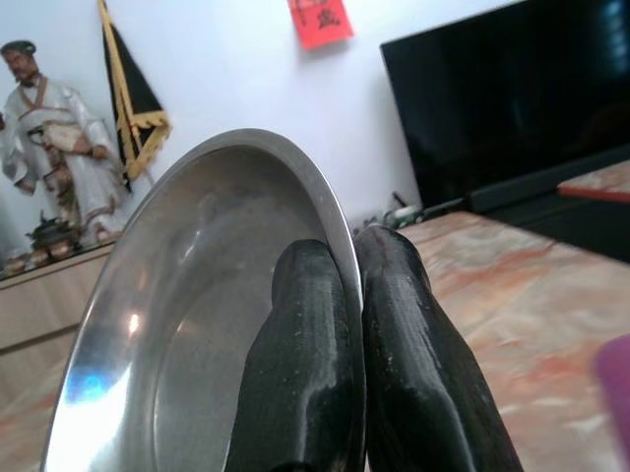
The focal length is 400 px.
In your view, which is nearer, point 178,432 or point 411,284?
point 411,284

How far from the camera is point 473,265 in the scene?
0.64 metres

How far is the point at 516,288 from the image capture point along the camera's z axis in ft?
1.70

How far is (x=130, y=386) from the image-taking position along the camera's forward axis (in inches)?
7.45

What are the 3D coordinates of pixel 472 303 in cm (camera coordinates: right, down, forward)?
(20.1, 8.7, 51.3)

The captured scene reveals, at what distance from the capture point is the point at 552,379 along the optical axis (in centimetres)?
33.2

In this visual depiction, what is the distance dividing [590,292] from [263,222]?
1.472 ft

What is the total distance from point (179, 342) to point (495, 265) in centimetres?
54.2

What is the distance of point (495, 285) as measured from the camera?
0.54 m

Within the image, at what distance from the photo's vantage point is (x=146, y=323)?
0.642 ft

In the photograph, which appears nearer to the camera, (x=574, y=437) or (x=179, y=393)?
(x=179, y=393)

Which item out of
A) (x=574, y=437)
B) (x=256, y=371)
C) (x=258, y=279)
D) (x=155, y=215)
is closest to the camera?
(x=256, y=371)

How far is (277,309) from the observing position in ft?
0.23

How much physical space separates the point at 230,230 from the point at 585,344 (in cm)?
35.7

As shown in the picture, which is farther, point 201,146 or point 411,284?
point 201,146

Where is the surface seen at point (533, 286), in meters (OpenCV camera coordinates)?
(0.275, 0.065, 0.506)

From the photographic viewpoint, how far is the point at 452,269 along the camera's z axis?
0.65 meters

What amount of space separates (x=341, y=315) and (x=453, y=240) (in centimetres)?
79.2

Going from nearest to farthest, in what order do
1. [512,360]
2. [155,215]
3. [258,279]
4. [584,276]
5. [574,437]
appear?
[258,279], [155,215], [574,437], [512,360], [584,276]

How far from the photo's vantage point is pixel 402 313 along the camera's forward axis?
6.4 cm

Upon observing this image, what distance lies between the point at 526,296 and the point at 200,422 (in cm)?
44.6

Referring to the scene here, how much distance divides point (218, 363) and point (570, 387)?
0.966 feet

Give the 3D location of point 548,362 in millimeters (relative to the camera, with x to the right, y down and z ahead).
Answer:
(207, 114, 354)
